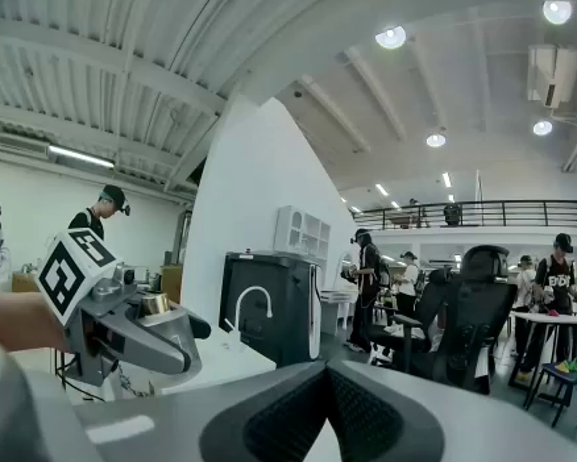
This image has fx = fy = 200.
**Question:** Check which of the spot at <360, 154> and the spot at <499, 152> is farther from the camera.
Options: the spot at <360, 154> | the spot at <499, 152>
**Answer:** the spot at <360, 154>

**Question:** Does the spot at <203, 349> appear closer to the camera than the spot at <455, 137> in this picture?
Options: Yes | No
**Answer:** Yes

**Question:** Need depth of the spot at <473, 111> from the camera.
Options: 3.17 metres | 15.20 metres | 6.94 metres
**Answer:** 3.17 metres

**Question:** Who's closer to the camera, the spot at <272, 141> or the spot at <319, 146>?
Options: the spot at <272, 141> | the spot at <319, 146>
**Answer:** the spot at <272, 141>

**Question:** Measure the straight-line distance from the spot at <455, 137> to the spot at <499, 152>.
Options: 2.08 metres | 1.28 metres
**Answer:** 1.28 metres

